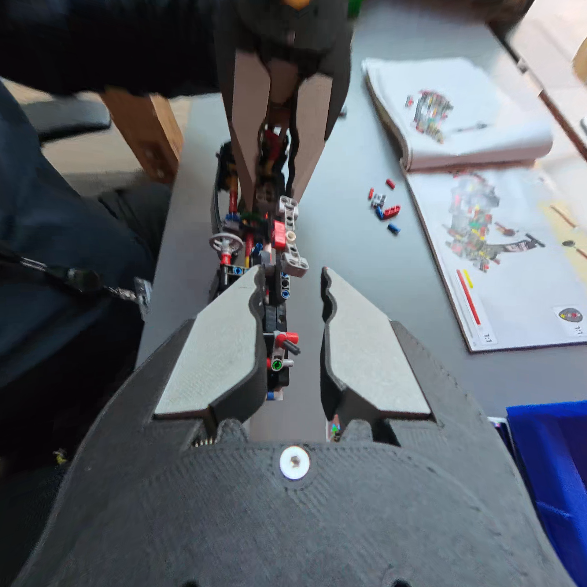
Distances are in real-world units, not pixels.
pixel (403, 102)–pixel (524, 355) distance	394 mm.
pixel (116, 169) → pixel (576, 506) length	1799 mm.
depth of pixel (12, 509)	213 mm.
